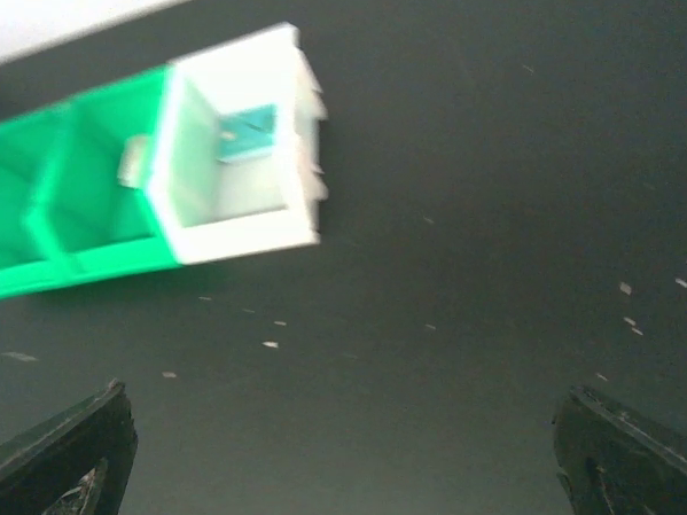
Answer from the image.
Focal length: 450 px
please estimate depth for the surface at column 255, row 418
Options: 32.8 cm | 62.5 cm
32.8 cm
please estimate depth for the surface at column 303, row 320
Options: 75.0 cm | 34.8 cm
34.8 cm
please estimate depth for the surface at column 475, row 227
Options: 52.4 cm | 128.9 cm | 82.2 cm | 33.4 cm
33.4 cm
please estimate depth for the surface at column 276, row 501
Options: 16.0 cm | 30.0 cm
30.0 cm
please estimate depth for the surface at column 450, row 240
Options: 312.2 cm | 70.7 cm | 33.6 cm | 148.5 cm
33.6 cm
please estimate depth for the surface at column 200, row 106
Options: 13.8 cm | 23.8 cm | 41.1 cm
41.1 cm
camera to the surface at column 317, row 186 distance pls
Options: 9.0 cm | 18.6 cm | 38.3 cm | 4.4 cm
38.3 cm
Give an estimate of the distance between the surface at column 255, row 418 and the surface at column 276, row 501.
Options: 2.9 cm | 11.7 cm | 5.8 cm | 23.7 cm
5.8 cm
